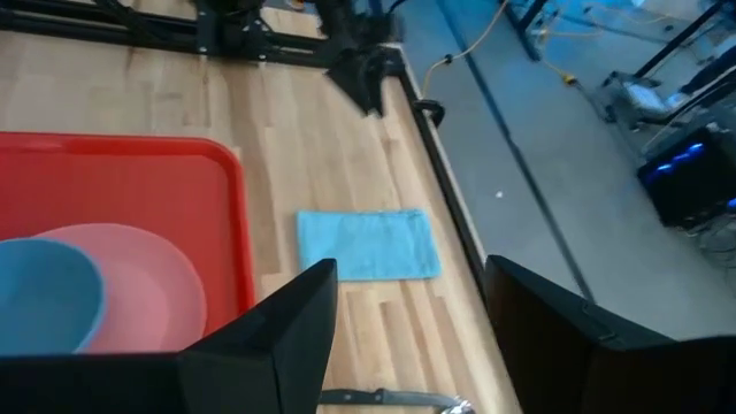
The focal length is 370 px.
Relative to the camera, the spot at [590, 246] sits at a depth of 212.1 centimeters.
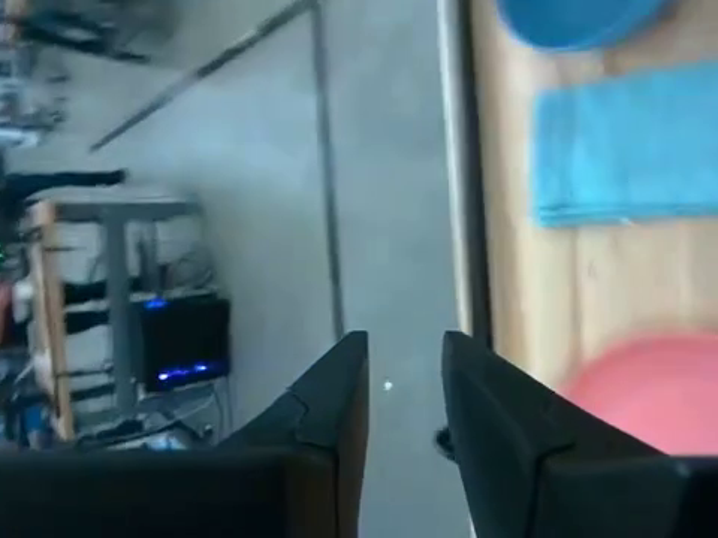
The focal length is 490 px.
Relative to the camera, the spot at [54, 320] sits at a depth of 264.9 centimeters.
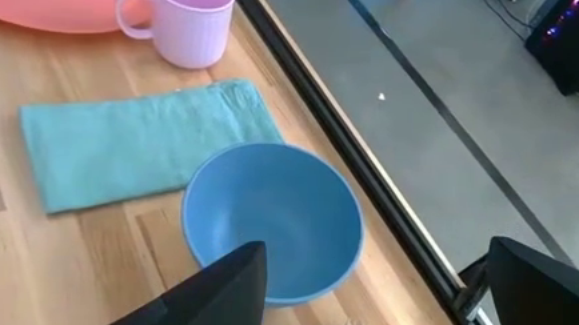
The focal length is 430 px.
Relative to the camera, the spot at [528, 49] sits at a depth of 265.1 centimeters.
